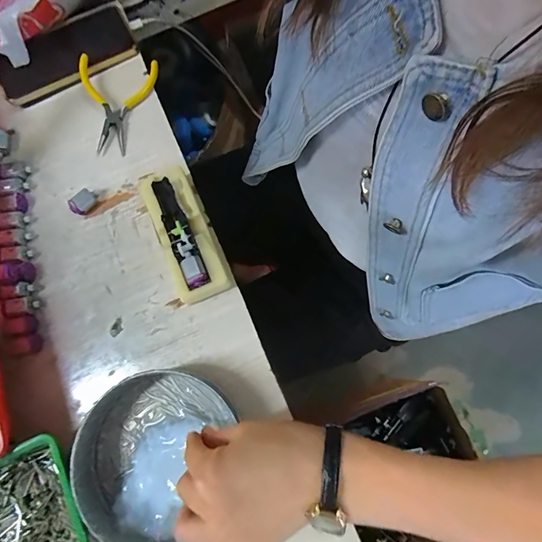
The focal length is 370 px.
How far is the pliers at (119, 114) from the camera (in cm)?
41.7
